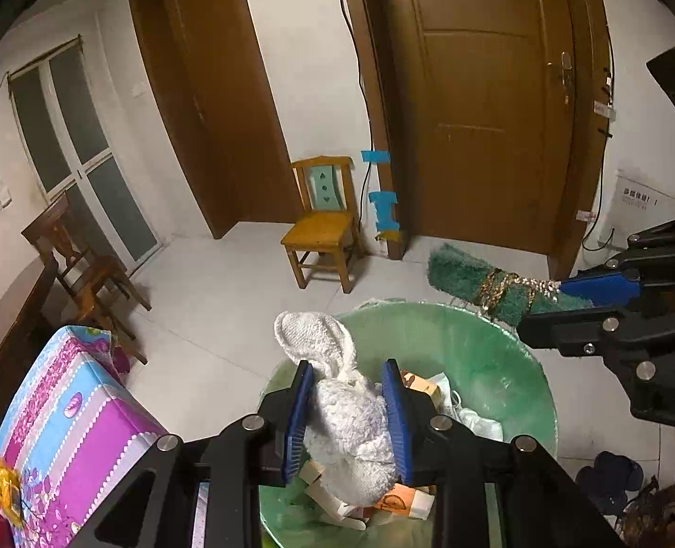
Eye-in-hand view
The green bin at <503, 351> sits 7.8 inches from the camera.
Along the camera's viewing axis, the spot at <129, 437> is 7.1 inches out.
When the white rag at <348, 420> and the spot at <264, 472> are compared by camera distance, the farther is the white rag at <348, 420>.
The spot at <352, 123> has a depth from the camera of 38.5 inches.
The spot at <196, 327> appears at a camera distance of 49.9 inches.
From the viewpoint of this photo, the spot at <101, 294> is 60.8 inches away.
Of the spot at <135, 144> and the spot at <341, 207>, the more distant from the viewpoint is the spot at <135, 144>.
